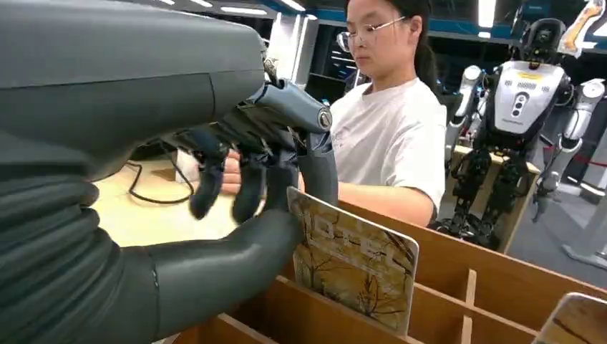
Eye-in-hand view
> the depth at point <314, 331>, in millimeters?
128
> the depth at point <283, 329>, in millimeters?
137
